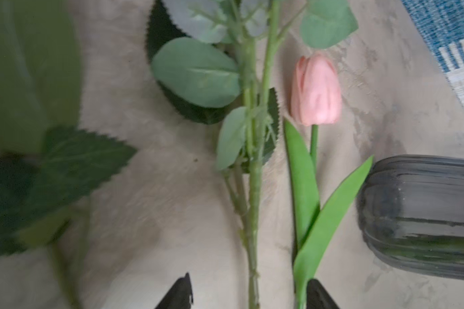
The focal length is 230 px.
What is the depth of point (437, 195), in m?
0.173
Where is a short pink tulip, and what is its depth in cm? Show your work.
Location: (316, 96)
Endpoints: (292, 88), (340, 88)
Apparent size = 340 - 292 = 48 px
Actual size: about 3.1 cm
Depth = focal length * actual size / apparent size = 230 * 3.1 / 48 = 14.9 cm
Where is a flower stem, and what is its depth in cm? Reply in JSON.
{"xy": [56, 258], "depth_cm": 8.8}
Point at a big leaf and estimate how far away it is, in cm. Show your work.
Location: (193, 67)
Endpoints: (183, 98), (213, 46)
Apparent size = sqrt((213 - 183)^2 + (98 - 46)^2) = 60 px
Actual size: about 2.5 cm
Depth = focal length * actual size / apparent size = 230 * 2.5 / 60 = 9.6 cm
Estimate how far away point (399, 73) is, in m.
0.284
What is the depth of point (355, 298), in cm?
20.8
